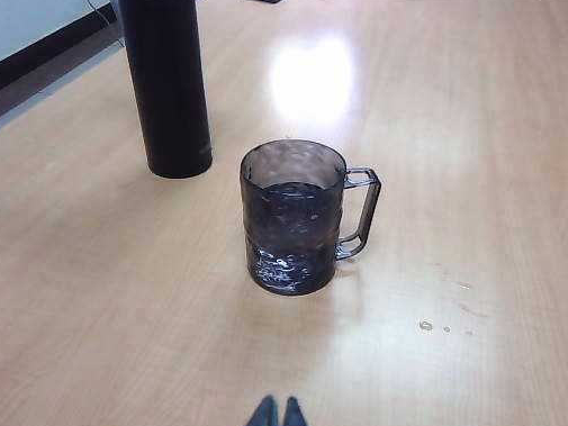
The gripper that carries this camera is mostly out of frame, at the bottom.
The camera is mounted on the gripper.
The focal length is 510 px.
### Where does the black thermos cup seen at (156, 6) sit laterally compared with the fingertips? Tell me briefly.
Roughly 12.5 cm left for the black thermos cup.

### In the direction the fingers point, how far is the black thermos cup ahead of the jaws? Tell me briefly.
37.3 cm more.

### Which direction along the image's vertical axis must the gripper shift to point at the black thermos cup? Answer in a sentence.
Nudge it up.

